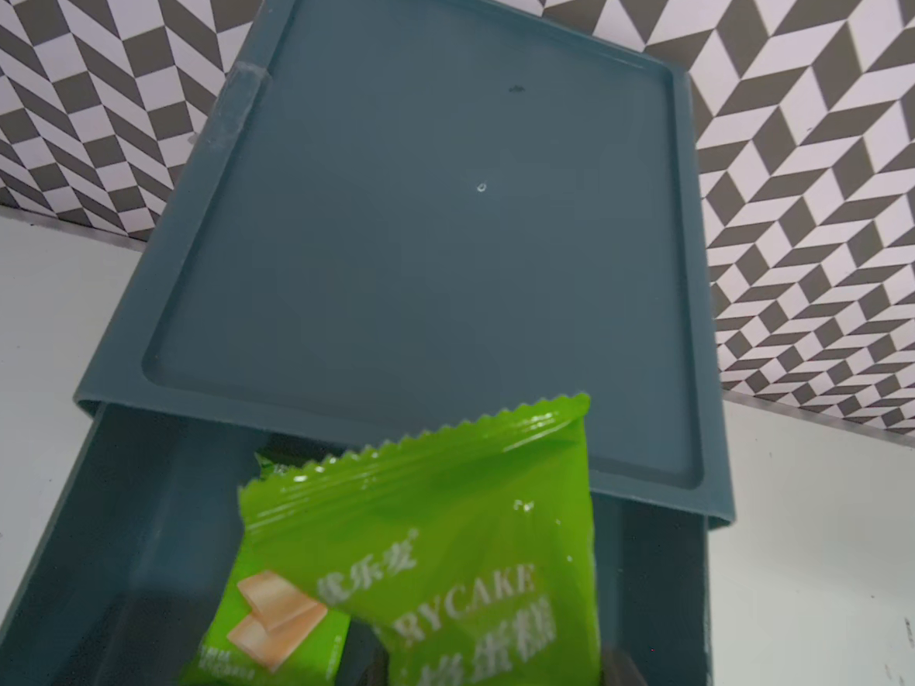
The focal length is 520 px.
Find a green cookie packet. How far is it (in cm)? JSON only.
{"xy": [273, 641], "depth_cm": 16.4}
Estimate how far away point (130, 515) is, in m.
0.167
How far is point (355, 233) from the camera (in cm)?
16.9
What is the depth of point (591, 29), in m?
0.245
